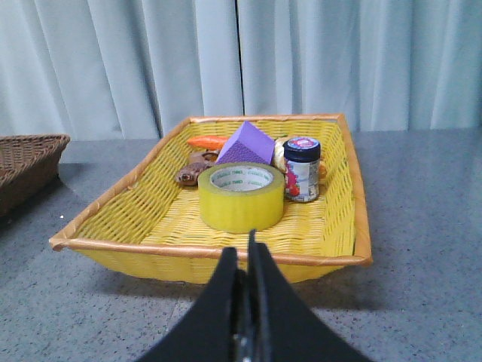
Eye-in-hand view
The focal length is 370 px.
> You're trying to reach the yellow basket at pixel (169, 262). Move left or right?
left
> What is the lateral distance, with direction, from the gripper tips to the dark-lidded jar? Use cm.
right 7.8
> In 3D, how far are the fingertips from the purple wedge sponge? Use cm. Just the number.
41.5
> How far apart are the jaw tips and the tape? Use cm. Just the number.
31.2
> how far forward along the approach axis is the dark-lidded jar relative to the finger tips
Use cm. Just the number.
35.5
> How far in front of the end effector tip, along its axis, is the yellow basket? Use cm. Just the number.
19.4
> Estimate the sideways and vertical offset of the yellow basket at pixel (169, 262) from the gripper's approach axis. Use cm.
left 6.8, then down 12.7
